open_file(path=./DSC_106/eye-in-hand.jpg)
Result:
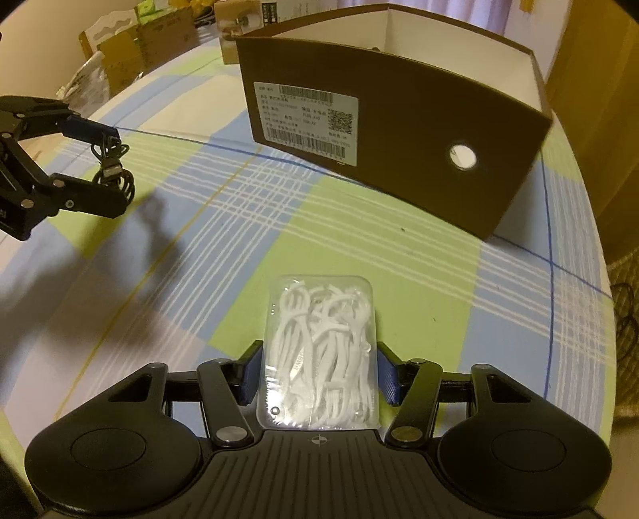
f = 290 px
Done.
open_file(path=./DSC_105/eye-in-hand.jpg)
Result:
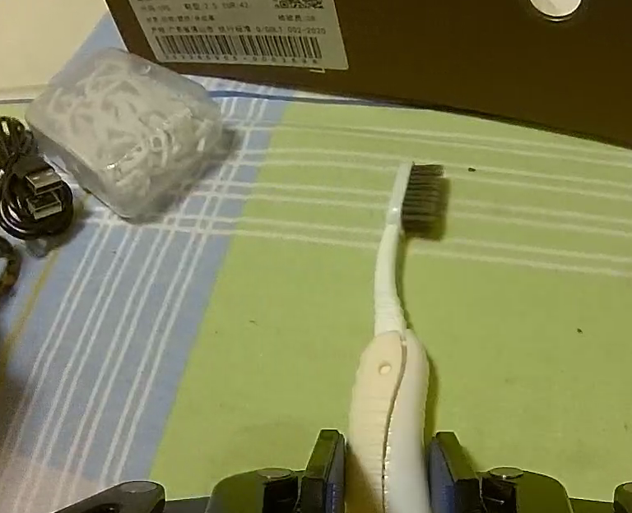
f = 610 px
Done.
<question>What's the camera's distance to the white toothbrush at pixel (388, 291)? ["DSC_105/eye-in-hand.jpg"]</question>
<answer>196 mm</answer>
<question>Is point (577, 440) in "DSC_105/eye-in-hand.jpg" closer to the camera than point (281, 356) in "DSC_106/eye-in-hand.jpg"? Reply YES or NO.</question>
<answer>NO</answer>
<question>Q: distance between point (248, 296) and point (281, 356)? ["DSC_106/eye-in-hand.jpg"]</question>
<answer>76 mm</answer>
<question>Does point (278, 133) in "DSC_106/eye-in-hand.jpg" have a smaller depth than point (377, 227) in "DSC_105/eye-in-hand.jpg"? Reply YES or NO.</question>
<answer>NO</answer>
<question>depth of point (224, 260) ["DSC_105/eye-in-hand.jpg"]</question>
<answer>222 mm</answer>
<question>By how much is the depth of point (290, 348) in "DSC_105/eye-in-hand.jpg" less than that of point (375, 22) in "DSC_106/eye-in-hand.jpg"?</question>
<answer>133 mm</answer>
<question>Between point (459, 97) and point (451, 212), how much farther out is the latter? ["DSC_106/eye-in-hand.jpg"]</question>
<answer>74 mm</answer>
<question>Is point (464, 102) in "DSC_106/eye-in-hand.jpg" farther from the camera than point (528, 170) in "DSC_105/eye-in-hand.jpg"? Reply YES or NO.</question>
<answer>NO</answer>
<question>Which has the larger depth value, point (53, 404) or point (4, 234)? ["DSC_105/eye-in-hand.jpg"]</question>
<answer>point (4, 234)</answer>
